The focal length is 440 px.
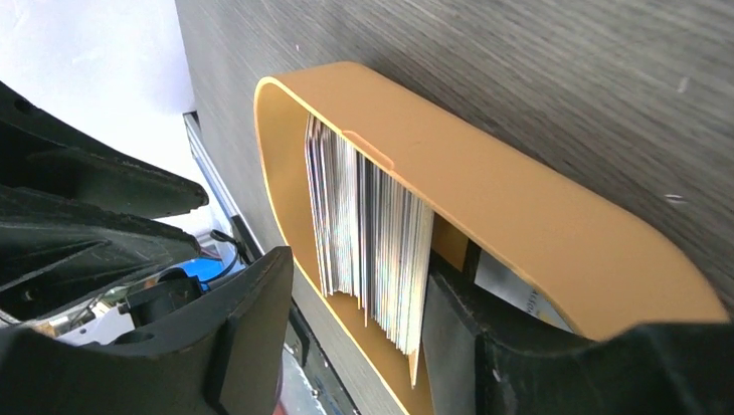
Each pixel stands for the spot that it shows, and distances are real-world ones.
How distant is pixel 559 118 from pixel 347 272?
10.4 centimetres

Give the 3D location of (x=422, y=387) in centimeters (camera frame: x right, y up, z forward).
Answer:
(2.1, -6.9, 16.8)

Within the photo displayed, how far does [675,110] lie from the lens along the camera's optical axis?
0.091 meters

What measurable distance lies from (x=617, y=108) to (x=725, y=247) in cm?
3.7

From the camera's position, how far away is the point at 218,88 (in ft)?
1.377

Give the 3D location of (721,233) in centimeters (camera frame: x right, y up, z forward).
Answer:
(7.4, -0.5, 9.2)

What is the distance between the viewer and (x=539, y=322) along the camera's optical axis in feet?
0.269

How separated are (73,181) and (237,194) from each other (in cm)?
33.6

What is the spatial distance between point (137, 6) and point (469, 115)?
54.0cm

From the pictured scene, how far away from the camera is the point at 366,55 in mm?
182

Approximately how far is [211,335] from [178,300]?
1.391 ft

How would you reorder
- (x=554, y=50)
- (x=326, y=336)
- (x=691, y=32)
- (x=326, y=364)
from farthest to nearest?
(x=326, y=364), (x=326, y=336), (x=554, y=50), (x=691, y=32)

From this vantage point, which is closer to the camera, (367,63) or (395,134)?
(395,134)

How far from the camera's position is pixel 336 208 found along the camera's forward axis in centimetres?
16.7

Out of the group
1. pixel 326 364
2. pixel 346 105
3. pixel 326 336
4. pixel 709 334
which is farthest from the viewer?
pixel 326 364

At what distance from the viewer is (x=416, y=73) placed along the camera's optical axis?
15.9 cm

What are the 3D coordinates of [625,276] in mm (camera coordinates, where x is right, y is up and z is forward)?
(52, -14, 88)

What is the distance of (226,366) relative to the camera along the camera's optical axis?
75 millimetres

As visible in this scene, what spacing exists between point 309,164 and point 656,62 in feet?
0.372

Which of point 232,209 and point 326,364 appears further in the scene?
point 232,209

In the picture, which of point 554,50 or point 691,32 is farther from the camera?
point 554,50

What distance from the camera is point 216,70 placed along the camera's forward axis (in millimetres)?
402

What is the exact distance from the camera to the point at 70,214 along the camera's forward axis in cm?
16.1
